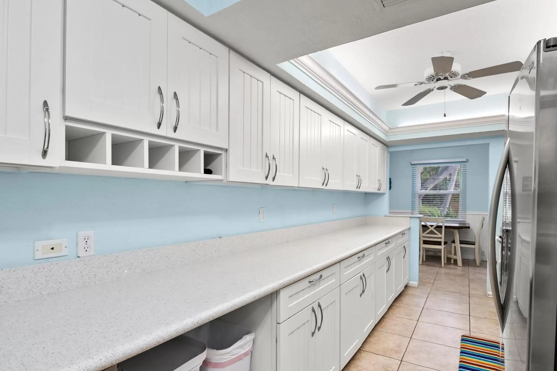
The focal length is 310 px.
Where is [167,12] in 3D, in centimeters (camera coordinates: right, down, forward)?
(-51, -80, 142)

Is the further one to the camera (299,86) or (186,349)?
(299,86)

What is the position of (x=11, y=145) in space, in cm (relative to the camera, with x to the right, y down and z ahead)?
(-79, -12, 92)

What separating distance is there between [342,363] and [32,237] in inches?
77.7

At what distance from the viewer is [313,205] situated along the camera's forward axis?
3.31m

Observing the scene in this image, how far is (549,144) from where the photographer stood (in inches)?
36.9

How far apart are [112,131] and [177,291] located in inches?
28.1

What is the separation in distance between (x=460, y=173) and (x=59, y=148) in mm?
6918

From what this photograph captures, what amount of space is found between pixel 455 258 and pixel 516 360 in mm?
5613

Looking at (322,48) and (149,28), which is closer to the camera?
(149,28)

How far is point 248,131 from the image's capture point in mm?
1937

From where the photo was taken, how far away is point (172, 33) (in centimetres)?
144

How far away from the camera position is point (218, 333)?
5.39 feet

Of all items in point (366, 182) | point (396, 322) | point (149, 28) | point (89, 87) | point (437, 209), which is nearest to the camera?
point (89, 87)

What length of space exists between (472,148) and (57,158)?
274 inches

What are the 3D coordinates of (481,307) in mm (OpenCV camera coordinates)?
(2391, 1435, 3597)

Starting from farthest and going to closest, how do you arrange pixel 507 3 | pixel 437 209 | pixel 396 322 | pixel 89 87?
1. pixel 437 209
2. pixel 396 322
3. pixel 507 3
4. pixel 89 87

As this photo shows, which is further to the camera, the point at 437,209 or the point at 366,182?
the point at 437,209

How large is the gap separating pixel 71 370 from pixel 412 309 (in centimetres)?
353

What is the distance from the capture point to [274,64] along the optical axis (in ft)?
6.63

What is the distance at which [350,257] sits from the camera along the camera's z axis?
88.3 inches

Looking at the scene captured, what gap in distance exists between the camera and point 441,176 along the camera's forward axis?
21.4 ft

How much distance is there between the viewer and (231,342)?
62.4 inches
